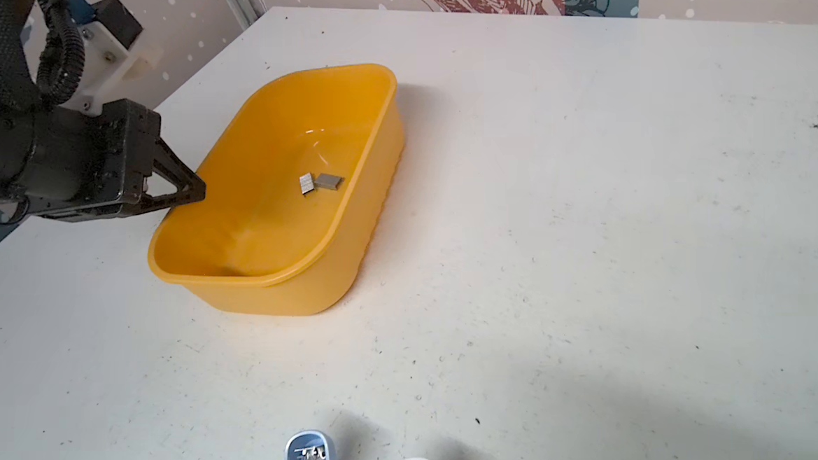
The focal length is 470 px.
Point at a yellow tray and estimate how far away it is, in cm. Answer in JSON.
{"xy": [284, 293], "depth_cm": 33.9}
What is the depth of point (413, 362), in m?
0.332
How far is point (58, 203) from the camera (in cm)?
31.5
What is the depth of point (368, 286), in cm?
38.1
